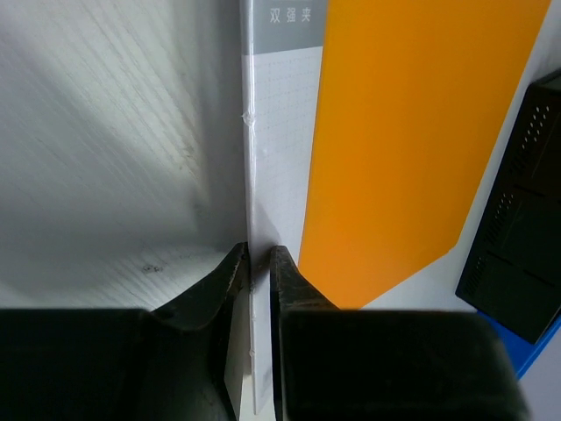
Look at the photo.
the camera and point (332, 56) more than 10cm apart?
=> yes
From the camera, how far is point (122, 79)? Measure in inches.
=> Looking through the camera, point (122, 79) is about 3.7in away.
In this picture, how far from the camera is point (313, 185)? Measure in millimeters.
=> In this image, the depth of point (313, 185) is roughly 153mm.
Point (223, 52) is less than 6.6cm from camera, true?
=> no
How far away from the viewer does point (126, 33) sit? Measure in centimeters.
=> The distance from the camera to point (126, 33) is 8.9cm.
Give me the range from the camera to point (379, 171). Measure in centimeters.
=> From the viewpoint of this photo, point (379, 171) is 18.6cm away.
